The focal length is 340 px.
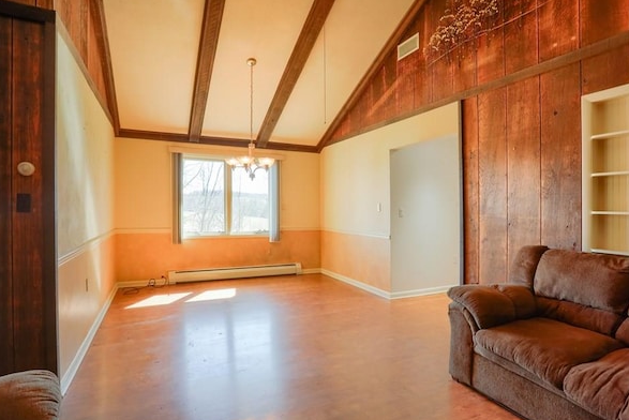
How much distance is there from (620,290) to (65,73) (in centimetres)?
403

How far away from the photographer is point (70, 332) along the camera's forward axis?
2558 millimetres

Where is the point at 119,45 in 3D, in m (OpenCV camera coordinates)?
(-2.27, -1.92, 3.99)

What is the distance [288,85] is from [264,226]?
270 cm

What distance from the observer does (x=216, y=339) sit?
3.33m

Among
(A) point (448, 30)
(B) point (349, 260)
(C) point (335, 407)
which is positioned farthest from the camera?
(B) point (349, 260)

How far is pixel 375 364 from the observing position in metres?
2.76

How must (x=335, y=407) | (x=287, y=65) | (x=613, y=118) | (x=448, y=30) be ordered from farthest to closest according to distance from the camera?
(x=287, y=65) → (x=448, y=30) → (x=613, y=118) → (x=335, y=407)

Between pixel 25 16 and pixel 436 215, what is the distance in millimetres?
5001

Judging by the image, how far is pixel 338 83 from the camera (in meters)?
5.10

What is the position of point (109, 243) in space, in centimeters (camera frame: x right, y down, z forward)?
(-290, 48, 480)

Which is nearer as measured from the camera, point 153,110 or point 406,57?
point 406,57

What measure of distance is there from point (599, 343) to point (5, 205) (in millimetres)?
3635

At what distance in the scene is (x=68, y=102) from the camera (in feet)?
8.34

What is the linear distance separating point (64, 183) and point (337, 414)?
2.49 metres

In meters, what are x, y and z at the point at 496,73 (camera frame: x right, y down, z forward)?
(1.78, -1.33, 3.31)

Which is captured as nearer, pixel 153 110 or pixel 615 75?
pixel 615 75

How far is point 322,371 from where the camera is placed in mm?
2643

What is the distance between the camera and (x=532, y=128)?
3.02m

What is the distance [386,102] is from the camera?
482 cm

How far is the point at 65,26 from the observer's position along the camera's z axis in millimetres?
2473

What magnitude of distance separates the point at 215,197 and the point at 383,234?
306 cm

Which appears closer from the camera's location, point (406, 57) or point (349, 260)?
point (406, 57)
